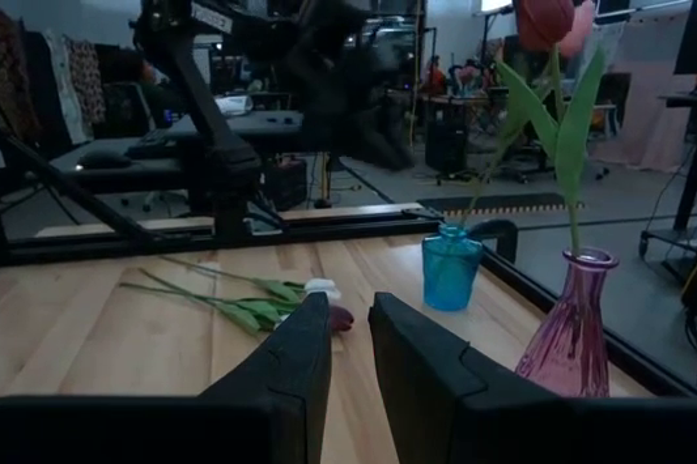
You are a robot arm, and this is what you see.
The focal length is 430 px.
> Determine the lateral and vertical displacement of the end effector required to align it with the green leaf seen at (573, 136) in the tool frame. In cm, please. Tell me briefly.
Move 16.2cm right and 2.0cm up.
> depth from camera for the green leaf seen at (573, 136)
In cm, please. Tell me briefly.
About 28.1cm from the camera.
